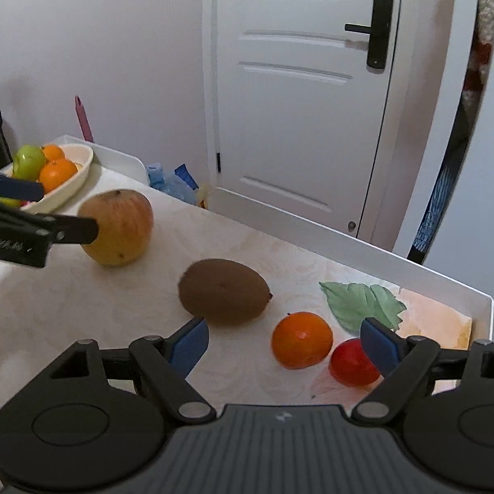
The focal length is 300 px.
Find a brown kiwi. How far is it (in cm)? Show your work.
Location: (222, 291)
Opposite edges: (184, 272), (261, 312)
Size in the image = √((261 - 184)² + (312 - 272)²) = 87 px
Physical size ≈ 6.2 cm
Depth = focal length · physical size / size in the image = 300 · 6.2 / 87 = 21.4 cm
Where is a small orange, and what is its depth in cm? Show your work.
Location: (302, 338)
Opposite edges: (273, 352), (329, 326)
Size in the image = √((329 - 273)² + (352 - 326)²) = 62 px
Physical size ≈ 3.8 cm
Depth = focal length · physical size / size in the image = 300 · 3.8 / 62 = 18.4 cm
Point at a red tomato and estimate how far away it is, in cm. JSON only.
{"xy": [351, 368], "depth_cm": 17.3}
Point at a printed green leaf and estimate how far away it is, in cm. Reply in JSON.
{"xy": [354, 302], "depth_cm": 23.2}
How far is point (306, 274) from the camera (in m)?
0.25
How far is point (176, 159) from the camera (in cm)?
132.3
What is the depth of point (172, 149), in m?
1.27
